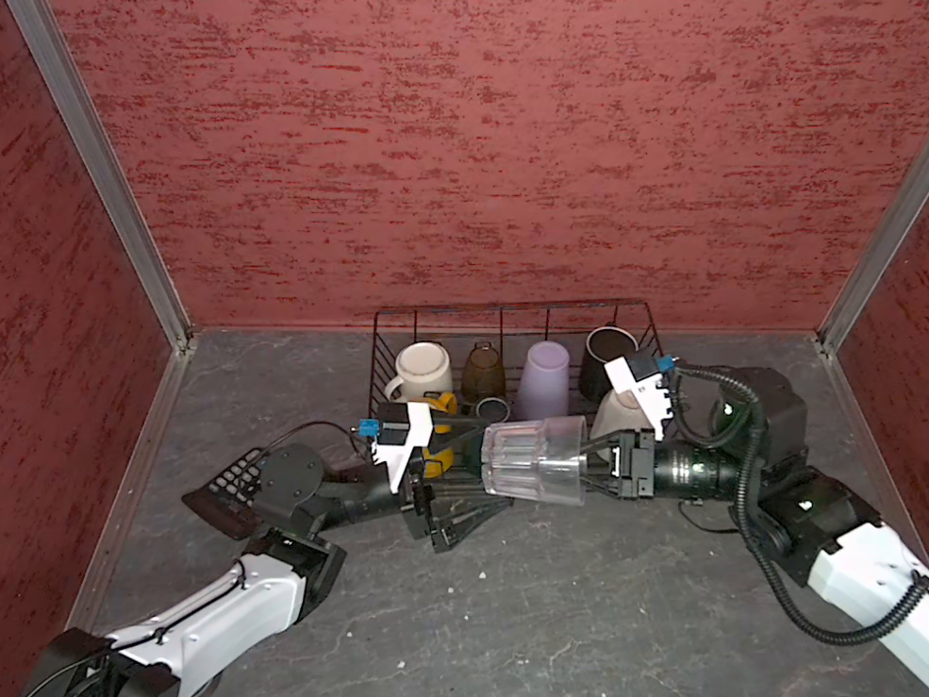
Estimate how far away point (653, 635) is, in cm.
89.5
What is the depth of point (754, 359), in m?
1.214
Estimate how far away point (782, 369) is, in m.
1.196
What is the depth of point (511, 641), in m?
0.882
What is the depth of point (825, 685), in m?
0.854
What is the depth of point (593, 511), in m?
1.006
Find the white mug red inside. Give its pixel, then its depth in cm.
(422, 369), 104.6 cm
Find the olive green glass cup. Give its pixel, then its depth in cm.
(483, 371), 105.4 cm
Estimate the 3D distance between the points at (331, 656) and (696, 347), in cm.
80.0
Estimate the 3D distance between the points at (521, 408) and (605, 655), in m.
0.369
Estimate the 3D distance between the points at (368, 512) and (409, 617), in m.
0.292
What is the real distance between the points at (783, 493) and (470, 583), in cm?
48.1
